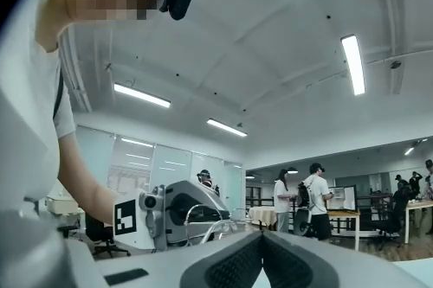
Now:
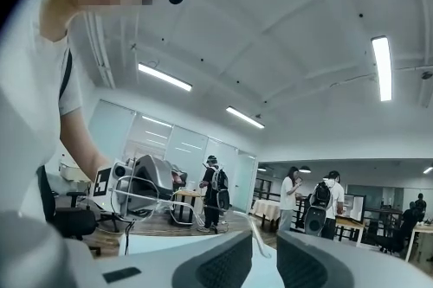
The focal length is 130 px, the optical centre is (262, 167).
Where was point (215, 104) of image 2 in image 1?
[195, 117]
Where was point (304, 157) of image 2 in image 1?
[289, 159]
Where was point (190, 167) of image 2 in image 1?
hidden
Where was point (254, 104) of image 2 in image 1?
[233, 113]
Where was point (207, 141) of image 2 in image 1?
[191, 156]
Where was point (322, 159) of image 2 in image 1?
[307, 158]
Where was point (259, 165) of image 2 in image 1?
[246, 173]
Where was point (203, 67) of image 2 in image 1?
[180, 81]
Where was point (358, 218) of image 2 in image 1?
[352, 207]
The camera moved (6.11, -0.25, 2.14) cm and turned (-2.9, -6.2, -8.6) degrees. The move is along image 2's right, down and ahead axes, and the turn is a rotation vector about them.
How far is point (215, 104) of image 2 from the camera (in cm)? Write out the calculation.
In image 1: (195, 117)
Lens distortion: too large to triangulate
Depth by eye ~ 416.8 cm
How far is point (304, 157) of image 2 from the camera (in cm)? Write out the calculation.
In image 1: (289, 159)
Lens distortion: small
Without the rotation = (289, 159) rotated by (2.9, 6.2, 8.6) degrees = (306, 157)
Disparity in x = 306 - 304 = 2 px, too small to triangulate
Depth by eye ~ 397.5 cm
